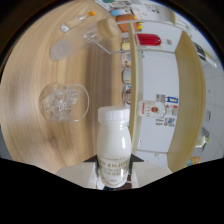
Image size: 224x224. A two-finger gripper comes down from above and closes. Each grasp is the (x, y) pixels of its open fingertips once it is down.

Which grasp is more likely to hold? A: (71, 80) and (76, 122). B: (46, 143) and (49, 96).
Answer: A

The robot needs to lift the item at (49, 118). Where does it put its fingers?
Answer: [[61, 125], [63, 80]]

